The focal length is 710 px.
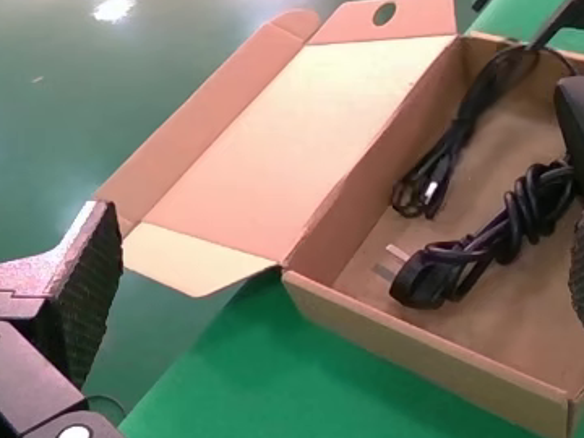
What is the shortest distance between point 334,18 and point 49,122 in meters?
1.497

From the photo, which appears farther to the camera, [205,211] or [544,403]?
[205,211]

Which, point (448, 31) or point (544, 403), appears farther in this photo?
point (448, 31)

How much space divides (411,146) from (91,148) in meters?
1.492

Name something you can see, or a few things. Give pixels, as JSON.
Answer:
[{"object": "looped power cord", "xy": [474, 247]}]

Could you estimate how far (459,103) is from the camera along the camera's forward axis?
52.5 centimetres

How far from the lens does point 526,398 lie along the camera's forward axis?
354 mm

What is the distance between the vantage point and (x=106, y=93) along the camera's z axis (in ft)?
6.531

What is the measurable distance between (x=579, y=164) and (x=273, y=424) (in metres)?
0.246

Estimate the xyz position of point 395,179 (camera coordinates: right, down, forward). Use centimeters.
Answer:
(7.3, -2.8, 49.4)

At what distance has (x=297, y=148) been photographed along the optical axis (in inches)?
21.19

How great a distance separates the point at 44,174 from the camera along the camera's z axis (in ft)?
5.950

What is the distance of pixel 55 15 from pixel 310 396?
218.6cm

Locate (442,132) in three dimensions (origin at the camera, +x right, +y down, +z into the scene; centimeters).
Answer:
(11.2, -6.5, 52.4)

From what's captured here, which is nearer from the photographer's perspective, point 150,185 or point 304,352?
point 304,352

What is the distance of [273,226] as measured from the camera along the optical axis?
481 millimetres

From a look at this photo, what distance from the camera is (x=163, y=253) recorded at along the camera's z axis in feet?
1.624

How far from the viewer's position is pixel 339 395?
423 mm
